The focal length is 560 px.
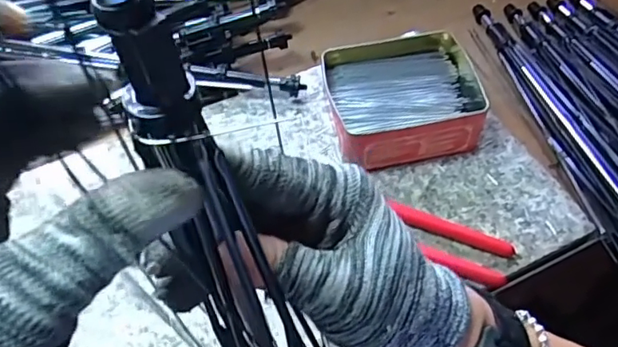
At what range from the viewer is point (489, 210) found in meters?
0.432

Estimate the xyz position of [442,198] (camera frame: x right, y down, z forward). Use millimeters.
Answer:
(107, 20, 439)

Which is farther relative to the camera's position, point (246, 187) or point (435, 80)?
point (435, 80)

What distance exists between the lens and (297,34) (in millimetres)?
589

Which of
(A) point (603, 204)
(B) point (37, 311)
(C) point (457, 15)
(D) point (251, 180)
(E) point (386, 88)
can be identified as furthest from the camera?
(C) point (457, 15)

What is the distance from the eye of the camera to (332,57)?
0.493 meters

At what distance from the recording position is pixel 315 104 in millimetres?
502

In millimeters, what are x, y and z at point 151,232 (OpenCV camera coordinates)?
(-42, 16, 152)

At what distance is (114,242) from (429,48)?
1.354ft

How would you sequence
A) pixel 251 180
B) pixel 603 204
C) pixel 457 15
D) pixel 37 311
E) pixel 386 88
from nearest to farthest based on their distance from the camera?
1. pixel 37 311
2. pixel 251 180
3. pixel 603 204
4. pixel 386 88
5. pixel 457 15

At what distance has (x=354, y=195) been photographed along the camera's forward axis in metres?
0.222

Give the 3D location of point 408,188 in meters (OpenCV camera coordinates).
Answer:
(0.081, 0.012, 0.446)

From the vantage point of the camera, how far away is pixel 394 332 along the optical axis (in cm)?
21.8

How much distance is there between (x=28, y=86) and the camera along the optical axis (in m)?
0.170

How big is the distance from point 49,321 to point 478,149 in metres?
0.391

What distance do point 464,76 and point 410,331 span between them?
31.0cm

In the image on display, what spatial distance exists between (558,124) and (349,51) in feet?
0.637

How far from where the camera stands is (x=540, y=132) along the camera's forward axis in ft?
1.620

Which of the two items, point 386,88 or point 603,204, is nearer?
point 603,204

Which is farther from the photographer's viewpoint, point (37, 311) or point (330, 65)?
point (330, 65)

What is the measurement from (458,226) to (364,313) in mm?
231

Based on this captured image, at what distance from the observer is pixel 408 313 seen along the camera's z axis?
0.723ft

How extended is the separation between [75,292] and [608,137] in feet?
1.470
